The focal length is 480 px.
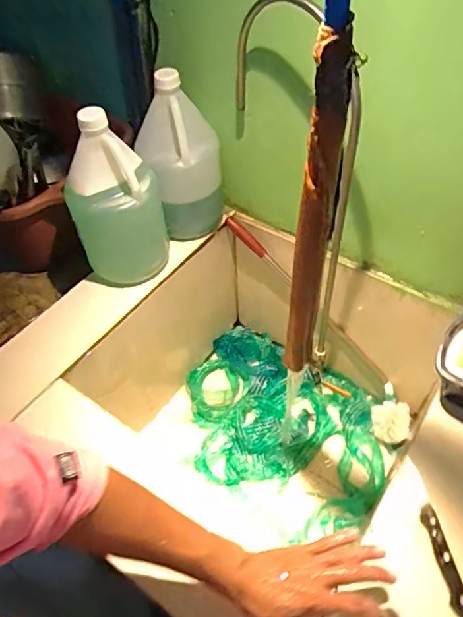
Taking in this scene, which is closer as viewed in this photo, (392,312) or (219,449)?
(219,449)

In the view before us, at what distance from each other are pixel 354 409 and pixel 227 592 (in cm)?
65.0

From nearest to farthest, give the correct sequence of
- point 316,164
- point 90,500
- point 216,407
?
point 90,500
point 316,164
point 216,407

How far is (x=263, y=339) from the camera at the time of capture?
1220mm

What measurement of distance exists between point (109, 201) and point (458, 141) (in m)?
0.529

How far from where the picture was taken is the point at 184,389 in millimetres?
1132

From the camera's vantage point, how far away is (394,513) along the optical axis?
0.608 m

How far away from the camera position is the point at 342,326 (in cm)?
100.1

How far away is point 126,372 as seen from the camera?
3.712ft

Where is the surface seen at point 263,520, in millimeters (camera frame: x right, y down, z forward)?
(64, 425, 956)

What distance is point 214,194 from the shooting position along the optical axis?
901mm

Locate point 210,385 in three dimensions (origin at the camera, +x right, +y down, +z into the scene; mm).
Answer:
(-52, 187, 1164)

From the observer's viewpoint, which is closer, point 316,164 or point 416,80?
point 316,164

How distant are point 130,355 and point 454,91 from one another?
82.0 centimetres

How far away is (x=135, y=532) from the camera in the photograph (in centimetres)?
45.3

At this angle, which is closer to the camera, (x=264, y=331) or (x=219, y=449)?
(x=219, y=449)

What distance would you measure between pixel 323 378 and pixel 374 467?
22.2 cm

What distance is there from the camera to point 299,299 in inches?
26.17

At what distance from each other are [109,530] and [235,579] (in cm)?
14.4

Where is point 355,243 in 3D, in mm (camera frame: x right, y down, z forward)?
(223, -117, 858)

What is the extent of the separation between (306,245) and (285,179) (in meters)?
0.480

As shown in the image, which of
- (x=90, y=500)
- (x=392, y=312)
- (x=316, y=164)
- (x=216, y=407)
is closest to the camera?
(x=90, y=500)

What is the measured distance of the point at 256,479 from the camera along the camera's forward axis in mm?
1010
